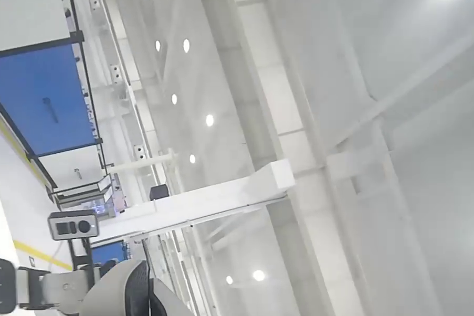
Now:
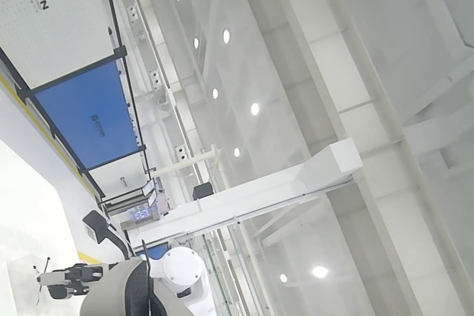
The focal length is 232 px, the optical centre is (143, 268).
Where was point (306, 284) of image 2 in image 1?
[248, 286]
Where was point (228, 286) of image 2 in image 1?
[180, 286]
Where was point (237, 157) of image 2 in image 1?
[192, 163]
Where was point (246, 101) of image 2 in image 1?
[202, 111]
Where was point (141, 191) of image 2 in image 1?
[97, 186]
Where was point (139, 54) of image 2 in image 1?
[100, 45]
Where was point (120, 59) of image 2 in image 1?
[77, 44]
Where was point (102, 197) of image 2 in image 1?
[54, 187]
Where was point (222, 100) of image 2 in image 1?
[181, 106]
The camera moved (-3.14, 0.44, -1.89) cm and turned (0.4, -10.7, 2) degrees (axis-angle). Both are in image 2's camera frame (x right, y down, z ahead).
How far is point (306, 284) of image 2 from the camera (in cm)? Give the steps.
Match in image 1: (248, 286)
Lens distortion: small
Without the rotation = (248, 286) rotated by (-0.4, 10.7, -2) degrees = (307, 285)
Shift in x = 307 - 306 = 1 px, too small to triangulate
Depth by eye ≈ 355.7 cm
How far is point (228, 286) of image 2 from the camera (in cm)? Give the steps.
Match in image 1: (180, 286)
Lens distortion: small
Without the rotation = (180, 286) rotated by (-0.4, 10.7, -2) degrees = (227, 286)
Shift in x = 227 - 228 = -1 px, too small to triangulate
Depth by eye ≈ 491.6 cm
